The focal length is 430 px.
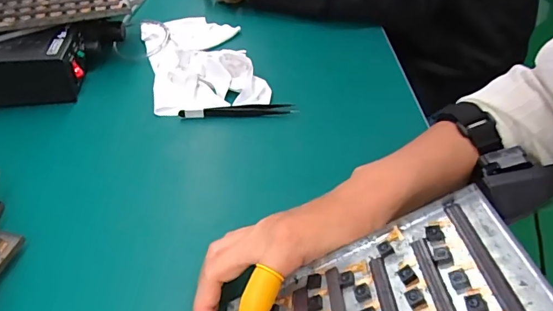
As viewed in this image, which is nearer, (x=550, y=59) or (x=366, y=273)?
(x=366, y=273)

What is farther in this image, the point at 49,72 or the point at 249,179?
the point at 49,72

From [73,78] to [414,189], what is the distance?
0.394 m

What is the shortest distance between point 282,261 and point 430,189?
12.3cm

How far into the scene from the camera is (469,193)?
26.4 cm

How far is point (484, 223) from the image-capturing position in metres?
0.246

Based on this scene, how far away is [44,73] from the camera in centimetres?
46.7

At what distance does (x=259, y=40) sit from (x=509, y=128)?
35.3 centimetres

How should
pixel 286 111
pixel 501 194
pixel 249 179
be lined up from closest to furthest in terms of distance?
pixel 501 194, pixel 249 179, pixel 286 111

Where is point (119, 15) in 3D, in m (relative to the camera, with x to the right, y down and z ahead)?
(-0.194, -0.173, 0.521)

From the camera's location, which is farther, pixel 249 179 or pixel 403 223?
pixel 249 179

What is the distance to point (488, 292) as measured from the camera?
0.711 ft

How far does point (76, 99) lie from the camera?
19.52 inches

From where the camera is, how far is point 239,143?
17.32 inches

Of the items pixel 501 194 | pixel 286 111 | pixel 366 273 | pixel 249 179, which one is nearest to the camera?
pixel 366 273

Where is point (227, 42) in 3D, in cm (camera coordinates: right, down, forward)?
(-6.7, -15.6, 58.4)

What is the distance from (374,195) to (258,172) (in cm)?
14.0

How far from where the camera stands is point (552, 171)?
31.9 centimetres

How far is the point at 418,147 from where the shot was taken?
0.345 metres

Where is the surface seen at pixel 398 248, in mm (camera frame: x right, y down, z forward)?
(73, 55, 268)

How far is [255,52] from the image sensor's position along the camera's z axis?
58.2cm

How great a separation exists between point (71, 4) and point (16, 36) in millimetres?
82

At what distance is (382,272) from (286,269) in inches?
2.31
